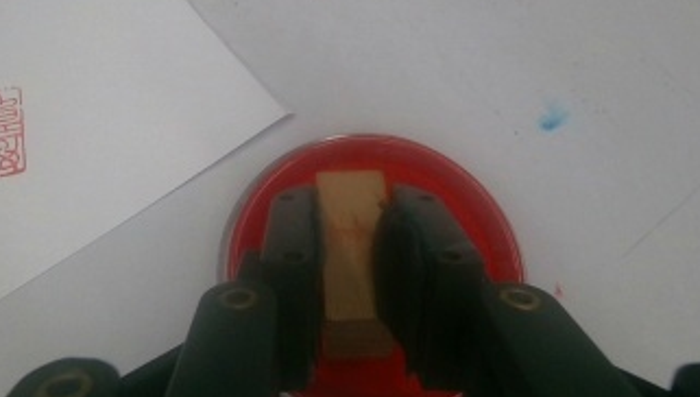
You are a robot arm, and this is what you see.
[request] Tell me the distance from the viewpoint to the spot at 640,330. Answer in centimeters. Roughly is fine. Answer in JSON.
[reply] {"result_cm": 14}
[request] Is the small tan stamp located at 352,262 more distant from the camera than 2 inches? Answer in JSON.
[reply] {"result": true}
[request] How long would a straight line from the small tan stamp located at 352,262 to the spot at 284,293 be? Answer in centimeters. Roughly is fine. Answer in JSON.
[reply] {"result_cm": 2}
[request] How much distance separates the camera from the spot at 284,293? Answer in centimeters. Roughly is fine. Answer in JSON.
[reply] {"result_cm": 8}
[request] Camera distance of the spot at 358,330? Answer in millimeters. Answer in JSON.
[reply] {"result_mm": 91}
